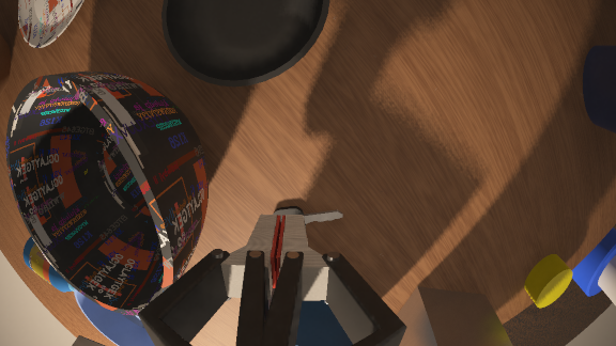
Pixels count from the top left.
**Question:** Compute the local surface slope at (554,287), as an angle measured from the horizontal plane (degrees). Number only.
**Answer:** 0

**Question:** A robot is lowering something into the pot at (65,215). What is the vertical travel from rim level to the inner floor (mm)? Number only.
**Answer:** 75

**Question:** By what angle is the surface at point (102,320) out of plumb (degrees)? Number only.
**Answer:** 2

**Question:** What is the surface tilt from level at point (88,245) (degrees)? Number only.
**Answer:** 83

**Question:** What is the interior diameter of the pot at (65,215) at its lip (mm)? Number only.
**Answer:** 121

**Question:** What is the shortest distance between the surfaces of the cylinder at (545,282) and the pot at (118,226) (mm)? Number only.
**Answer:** 276

